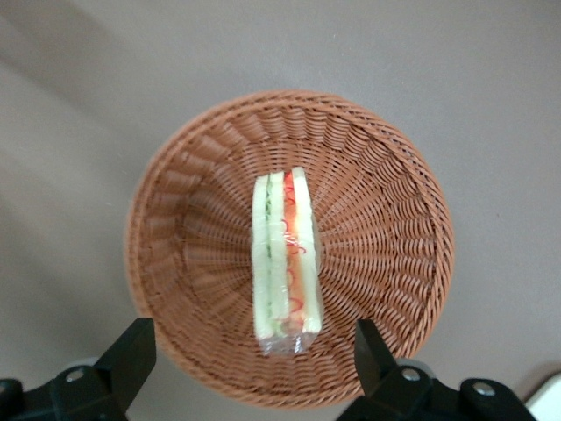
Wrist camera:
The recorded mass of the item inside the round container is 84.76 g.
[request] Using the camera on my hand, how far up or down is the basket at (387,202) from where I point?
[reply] Up: 36 millimetres
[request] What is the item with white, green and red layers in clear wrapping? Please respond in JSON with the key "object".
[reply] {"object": "sandwich"}
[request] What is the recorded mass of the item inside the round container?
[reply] The recorded mass is 84.76 g.
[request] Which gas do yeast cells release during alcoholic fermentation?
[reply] Carbon dioxide
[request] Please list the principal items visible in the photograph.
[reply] Wicker basket, wrapped sandwich, black gripper fingers
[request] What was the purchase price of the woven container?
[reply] The photograph cannot indicate this.
